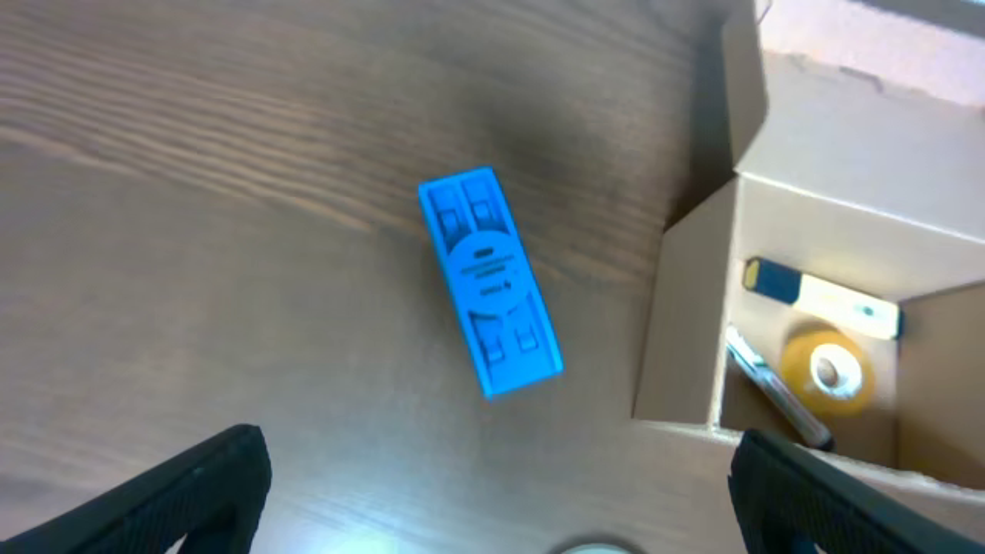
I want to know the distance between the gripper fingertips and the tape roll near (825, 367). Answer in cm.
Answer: 32.8
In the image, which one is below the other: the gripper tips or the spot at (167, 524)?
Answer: the spot at (167, 524)
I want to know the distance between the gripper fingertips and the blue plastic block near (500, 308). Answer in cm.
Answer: 21.0
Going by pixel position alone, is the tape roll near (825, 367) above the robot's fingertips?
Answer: yes
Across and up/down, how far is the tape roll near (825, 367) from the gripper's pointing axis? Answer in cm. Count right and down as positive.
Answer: 22.3, 12.9
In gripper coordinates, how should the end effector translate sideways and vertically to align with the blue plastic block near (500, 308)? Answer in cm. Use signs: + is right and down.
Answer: 0.3, 7.9
